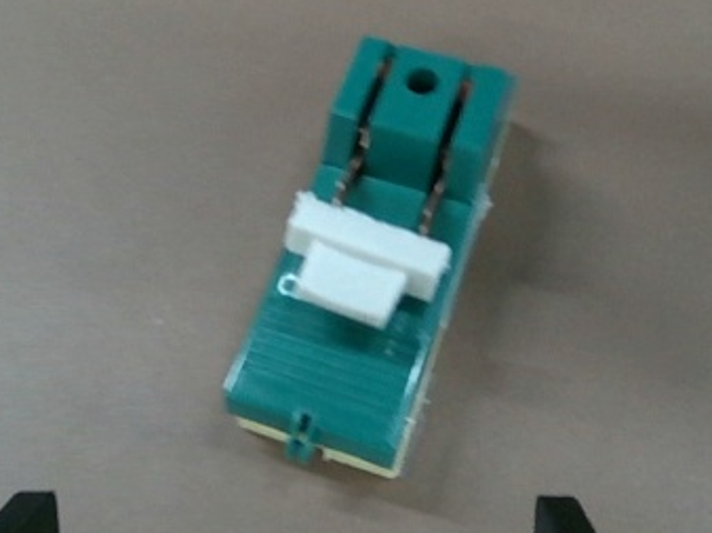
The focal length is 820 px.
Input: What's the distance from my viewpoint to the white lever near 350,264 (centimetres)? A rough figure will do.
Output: It's about 19 cm away.
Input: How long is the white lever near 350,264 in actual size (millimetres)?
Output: Estimated 37 mm.
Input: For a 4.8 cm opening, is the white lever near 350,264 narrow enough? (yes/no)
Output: Yes.
